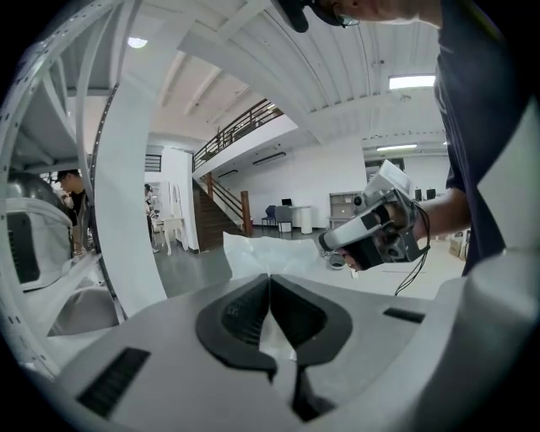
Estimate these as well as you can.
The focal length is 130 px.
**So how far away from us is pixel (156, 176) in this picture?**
I'd estimate 4.01 metres.

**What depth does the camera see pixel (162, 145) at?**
I'd estimate 4.63 metres.

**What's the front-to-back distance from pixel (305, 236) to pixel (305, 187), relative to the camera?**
Pixel (305, 187) is farther by 0.55 metres.

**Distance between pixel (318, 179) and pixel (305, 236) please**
It's about 1.64 metres.

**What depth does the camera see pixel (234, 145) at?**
Close to 3.38 metres.

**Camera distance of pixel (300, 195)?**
The depth is 3.72 metres.

